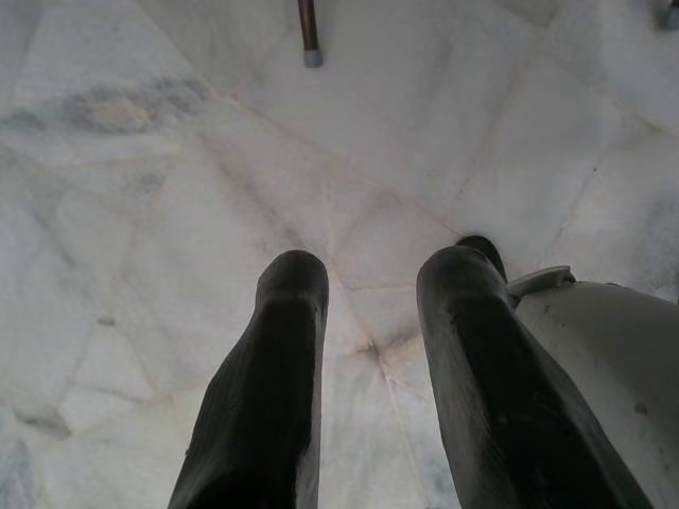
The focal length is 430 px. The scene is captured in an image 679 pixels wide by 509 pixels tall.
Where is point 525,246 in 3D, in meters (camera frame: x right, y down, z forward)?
(0.250, -0.010, 0.591)

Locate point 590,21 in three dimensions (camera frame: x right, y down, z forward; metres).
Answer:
(0.317, -0.298, 0.552)

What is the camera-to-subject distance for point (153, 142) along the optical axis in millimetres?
667

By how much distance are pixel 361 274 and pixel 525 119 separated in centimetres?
30.6

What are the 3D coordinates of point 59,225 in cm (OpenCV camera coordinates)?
(-47.3, -4.7, 71.8)

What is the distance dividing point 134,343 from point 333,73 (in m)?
0.531

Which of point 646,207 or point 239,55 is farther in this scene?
point 239,55

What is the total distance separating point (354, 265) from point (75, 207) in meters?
0.474

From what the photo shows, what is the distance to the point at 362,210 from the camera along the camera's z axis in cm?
61.9

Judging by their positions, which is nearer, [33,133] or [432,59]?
[432,59]

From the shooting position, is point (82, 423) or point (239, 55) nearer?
point (239, 55)

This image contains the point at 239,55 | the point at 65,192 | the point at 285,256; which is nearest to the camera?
the point at 285,256

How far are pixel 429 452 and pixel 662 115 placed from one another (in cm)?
56.0

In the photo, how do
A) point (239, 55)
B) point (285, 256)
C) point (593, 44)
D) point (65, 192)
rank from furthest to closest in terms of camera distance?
point (65, 192)
point (239, 55)
point (593, 44)
point (285, 256)

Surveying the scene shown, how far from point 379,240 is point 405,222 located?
4.5 cm

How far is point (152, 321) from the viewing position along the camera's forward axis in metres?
0.701

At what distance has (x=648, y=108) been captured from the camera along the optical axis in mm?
552

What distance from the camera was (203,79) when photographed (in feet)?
2.109

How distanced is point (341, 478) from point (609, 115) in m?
0.649

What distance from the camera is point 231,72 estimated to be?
633mm

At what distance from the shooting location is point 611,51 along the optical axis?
1.808 ft

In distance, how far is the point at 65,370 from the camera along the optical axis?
0.745 m

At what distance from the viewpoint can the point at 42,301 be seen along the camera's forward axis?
736 millimetres
